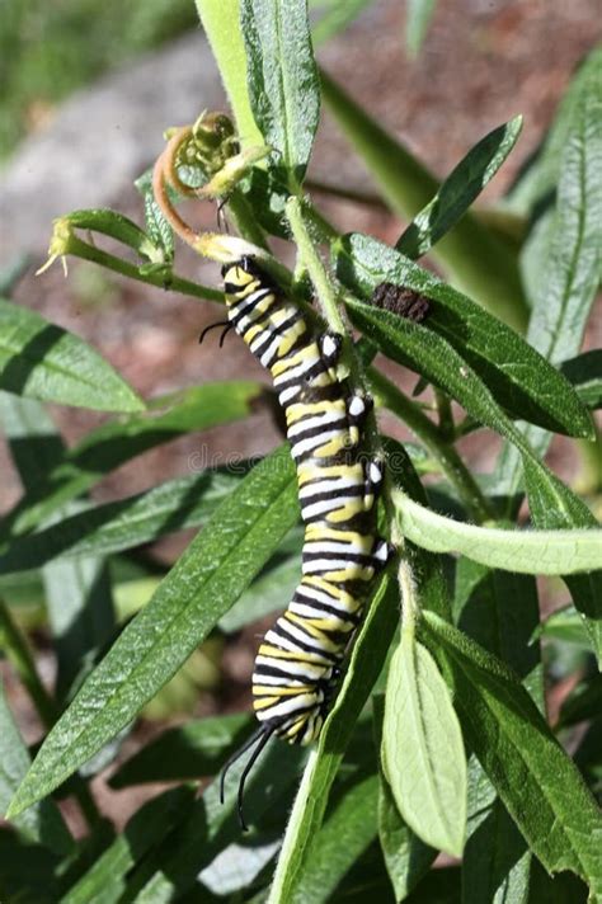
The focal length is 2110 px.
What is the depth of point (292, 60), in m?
0.192
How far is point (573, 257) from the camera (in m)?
0.225
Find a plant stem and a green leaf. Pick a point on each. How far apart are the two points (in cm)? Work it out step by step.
Plant stem: pixel (136, 272), depth ≈ 18.8 cm
Green leaf: pixel (172, 622), depth ≈ 18.9 cm
Difference across the image ≈ 3.2 cm
Depth difference = 18.9 - 18.8 = 0.1 cm
Distance = √(difference across the image² + depth difference²) = √(3.2² + 0.1²) = 3.2 cm
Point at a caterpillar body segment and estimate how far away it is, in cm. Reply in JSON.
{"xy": [321, 505], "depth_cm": 18.6}
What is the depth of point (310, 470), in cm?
18.7
